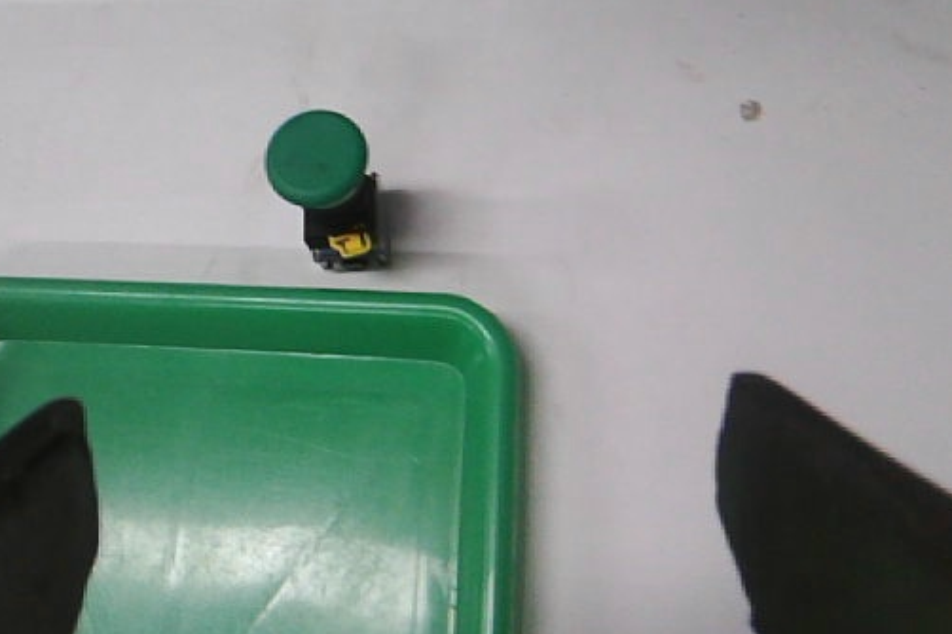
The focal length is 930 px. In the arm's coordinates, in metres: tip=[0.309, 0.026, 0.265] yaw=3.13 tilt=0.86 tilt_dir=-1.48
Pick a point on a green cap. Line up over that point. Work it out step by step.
Green cap: pixel (319, 149)
Where the gripper would land: (506, 617)
Offset right in the image ≈ -0.054 m
Offset up in the image ≈ 0.150 m
Image right, in the arm's axes = (cos(yaw), sin(yaw)) = (cos(3.13), sin(3.13)) = (-1.000, 0.012)
Image up, in the arm's axes = (-sin(yaw), cos(yaw)) = (-0.012, -1.000)
Move = offset right * image right + offset up * image up = -0.054 * (-1.000, 0.012) + 0.150 * (-0.012, -1.000) = (0.052, -0.151) m
Goal = tip + move = (0.309, 0.026) + (0.052, -0.151) = (0.361, -0.125) m
Distance to move = sqrt(0.052^2 + (-0.151)^2) = 0.160 m
Lined up before moving (within 0.02 m)? 0.160 >= 0.02, so no
